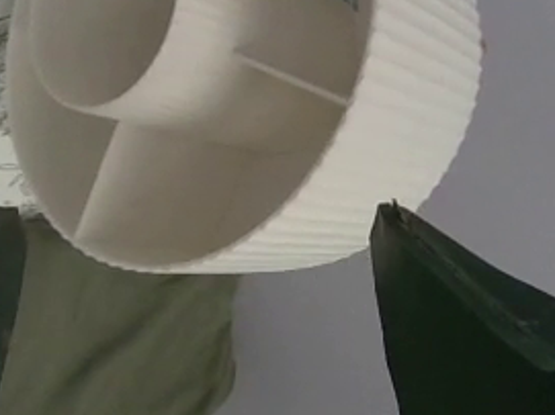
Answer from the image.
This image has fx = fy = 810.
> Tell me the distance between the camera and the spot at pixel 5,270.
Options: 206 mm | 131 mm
131 mm
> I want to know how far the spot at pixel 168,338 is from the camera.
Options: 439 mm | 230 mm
439 mm
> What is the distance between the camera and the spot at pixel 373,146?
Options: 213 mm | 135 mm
213 mm
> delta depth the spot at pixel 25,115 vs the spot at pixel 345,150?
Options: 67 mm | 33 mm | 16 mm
67 mm
